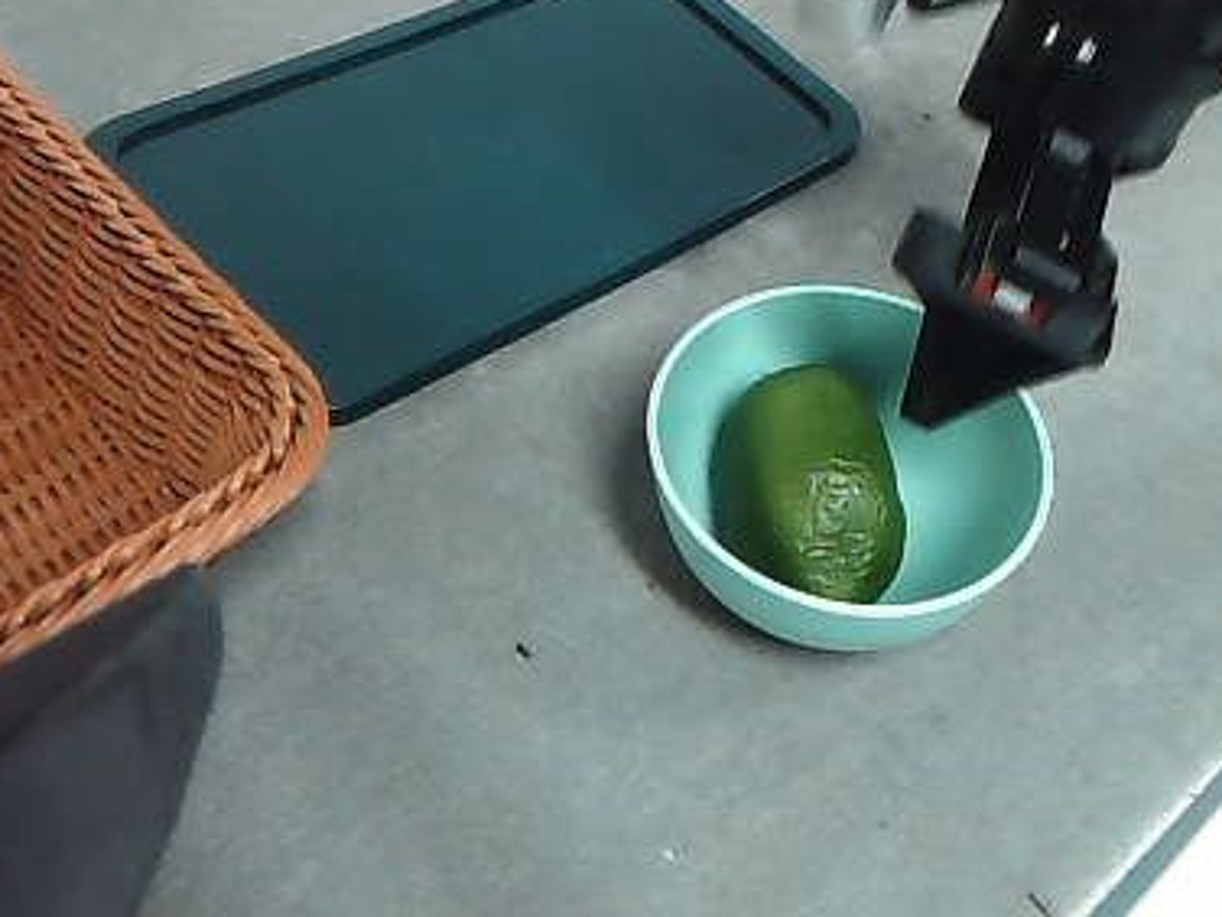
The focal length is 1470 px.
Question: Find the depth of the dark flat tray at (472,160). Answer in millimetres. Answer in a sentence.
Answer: The dark flat tray at (472,160) has a depth from the camera of 566 millimetres.

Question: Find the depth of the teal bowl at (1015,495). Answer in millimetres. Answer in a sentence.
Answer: The teal bowl at (1015,495) has a depth from the camera of 440 millimetres.

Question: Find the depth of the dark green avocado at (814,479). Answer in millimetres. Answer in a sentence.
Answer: The dark green avocado at (814,479) has a depth from the camera of 427 millimetres.

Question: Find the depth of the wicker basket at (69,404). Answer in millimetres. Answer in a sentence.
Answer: The wicker basket at (69,404) has a depth from the camera of 450 millimetres.

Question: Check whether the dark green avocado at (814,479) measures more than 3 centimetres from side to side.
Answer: Yes

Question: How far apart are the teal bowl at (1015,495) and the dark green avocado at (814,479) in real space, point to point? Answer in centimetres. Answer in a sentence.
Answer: As the crow flies, the teal bowl at (1015,495) to the dark green avocado at (814,479) is 6 centimetres.

